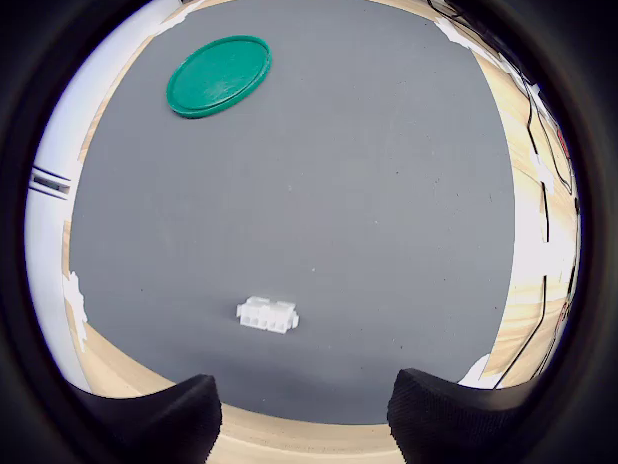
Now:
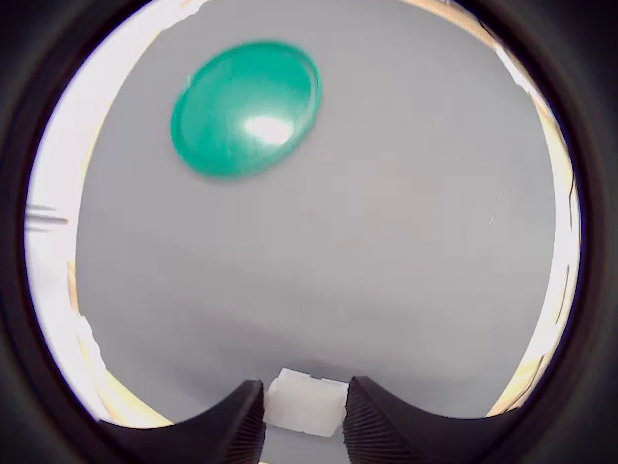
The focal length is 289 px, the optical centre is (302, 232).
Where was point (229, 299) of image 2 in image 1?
[195, 200]
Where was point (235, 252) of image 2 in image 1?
[203, 164]
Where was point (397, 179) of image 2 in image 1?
[320, 106]
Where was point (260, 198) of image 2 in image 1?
[223, 126]
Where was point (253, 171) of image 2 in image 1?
[220, 110]
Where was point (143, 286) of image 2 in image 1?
[129, 209]
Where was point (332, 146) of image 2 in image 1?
[274, 91]
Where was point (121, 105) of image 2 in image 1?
[125, 87]
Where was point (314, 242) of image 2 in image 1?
[259, 149]
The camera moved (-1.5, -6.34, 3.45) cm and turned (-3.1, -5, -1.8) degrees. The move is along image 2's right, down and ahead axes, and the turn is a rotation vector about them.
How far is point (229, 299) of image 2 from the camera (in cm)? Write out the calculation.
Match in image 1: (195, 200)
Lens distortion: too large to triangulate
Depth ≈ 13.3 cm
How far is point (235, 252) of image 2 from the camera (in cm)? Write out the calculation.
Match in image 1: (203, 164)
Lens distortion: too large to triangulate
Depth ≈ 13.2 cm
